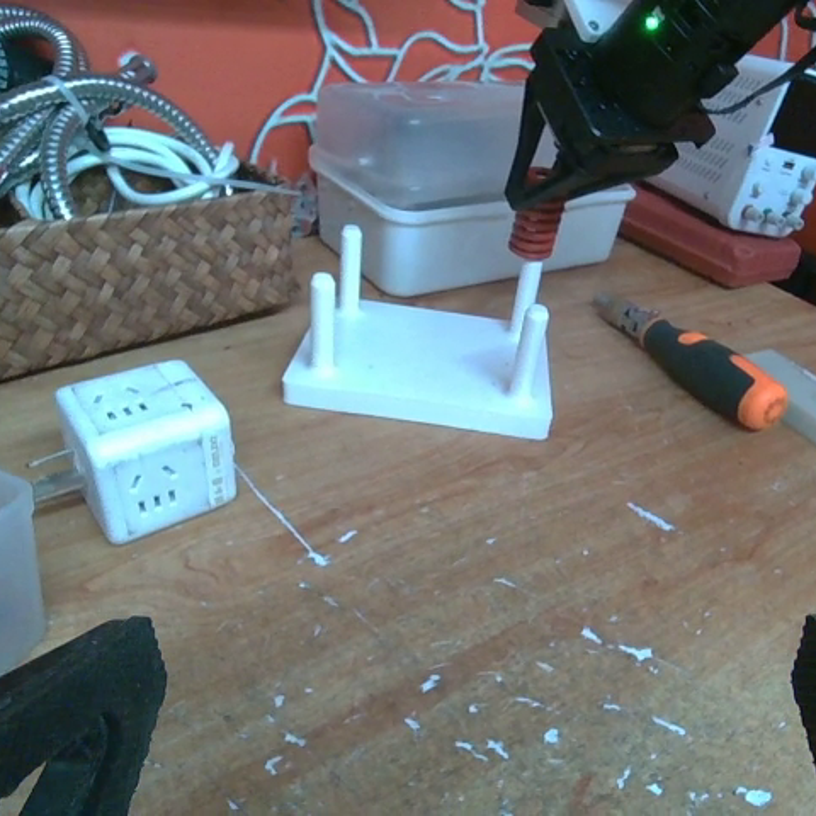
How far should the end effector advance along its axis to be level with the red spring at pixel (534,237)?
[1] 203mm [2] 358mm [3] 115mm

[2] 358mm

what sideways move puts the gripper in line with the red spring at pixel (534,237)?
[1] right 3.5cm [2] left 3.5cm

[1] right 3.5cm

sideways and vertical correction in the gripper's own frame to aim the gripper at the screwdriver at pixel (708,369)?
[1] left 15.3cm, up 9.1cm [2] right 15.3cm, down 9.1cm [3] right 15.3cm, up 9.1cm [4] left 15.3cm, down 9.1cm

[2] right 15.3cm, down 9.1cm

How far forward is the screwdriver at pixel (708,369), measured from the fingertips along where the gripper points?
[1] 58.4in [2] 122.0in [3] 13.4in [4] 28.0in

[3] 13.4in

